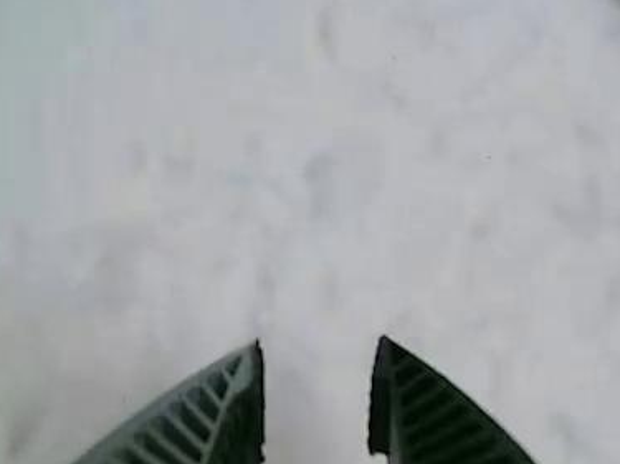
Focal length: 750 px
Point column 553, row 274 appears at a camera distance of 150 mm.
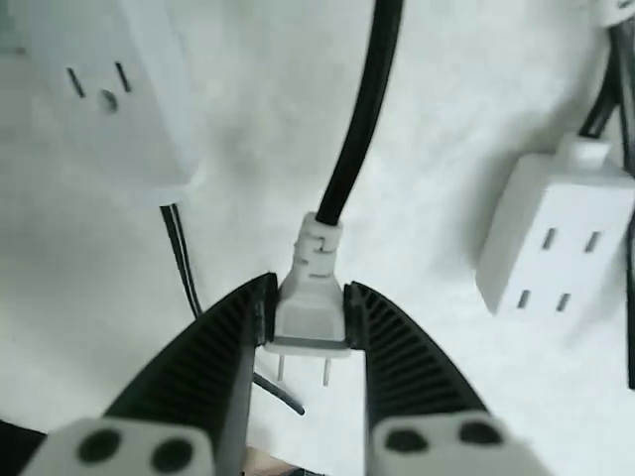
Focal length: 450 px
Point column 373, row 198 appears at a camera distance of 144 mm.
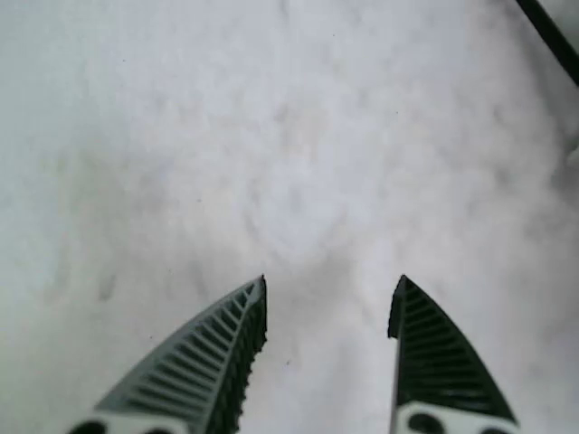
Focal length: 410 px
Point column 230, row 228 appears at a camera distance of 144 mm.
